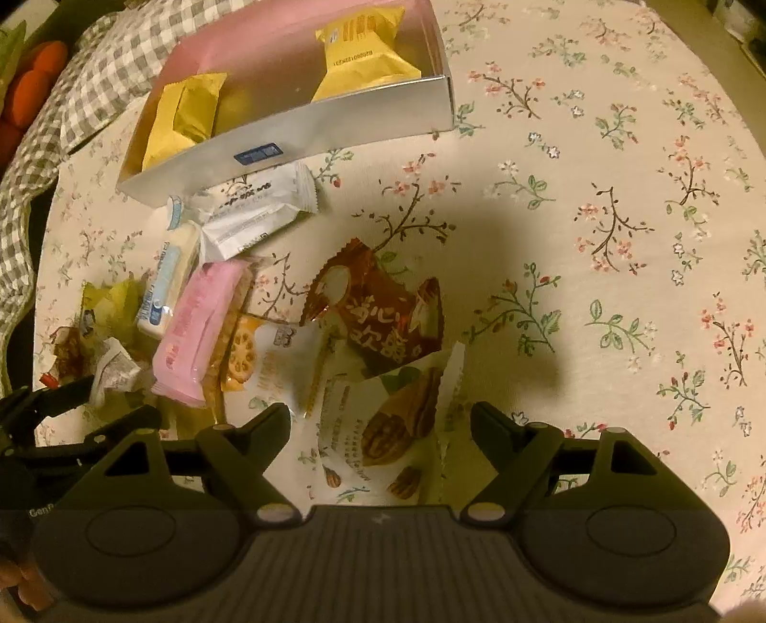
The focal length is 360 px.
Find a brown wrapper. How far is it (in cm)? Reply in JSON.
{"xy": [395, 325], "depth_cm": 15.1}
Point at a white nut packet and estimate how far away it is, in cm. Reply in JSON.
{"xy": [238, 213], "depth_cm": 18.1}
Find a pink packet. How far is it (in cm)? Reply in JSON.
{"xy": [187, 360], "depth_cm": 17.4}
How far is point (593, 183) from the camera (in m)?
0.170
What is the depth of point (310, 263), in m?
0.200
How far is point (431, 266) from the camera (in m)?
0.183
